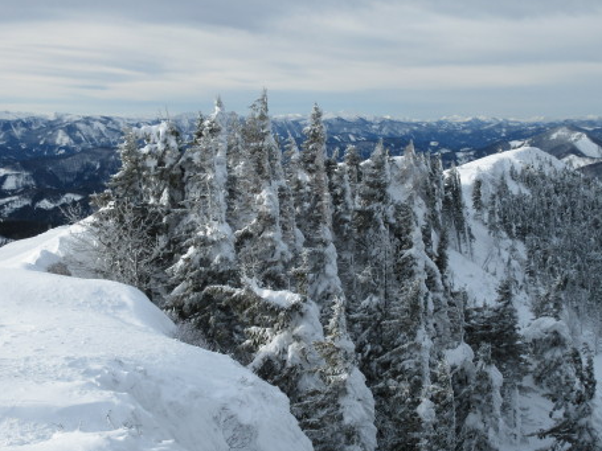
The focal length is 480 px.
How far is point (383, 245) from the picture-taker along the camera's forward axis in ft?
86.4

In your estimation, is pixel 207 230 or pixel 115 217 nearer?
pixel 207 230

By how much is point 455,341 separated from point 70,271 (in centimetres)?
2387

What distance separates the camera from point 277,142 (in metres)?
32.7

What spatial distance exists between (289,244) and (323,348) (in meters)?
13.8

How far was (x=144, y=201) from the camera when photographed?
103 feet

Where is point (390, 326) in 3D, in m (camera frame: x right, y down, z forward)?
(4.01, 4.48, 21.11)

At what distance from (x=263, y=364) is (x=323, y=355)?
227 centimetres

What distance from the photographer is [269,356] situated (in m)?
14.4

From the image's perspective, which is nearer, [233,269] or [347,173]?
[233,269]

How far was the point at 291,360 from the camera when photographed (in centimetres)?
1379

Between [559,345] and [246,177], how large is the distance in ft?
62.3

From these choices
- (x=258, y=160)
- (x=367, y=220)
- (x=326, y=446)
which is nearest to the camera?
(x=326, y=446)

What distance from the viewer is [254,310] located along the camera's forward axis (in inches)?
596

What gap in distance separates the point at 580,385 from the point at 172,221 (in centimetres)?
2352

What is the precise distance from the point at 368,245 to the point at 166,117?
1610 centimetres

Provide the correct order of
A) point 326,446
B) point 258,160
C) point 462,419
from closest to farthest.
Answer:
point 326,446, point 462,419, point 258,160

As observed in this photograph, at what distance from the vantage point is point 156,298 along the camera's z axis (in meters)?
29.2

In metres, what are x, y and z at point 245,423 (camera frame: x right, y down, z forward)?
(-1.23, 4.39, 10.51)

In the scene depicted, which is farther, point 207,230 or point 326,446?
point 207,230

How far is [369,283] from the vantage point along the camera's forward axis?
2476cm

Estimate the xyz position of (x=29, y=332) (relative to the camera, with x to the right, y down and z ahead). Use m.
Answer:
(-7.28, 2.89, 12.97)

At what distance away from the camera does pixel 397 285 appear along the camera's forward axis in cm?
2585
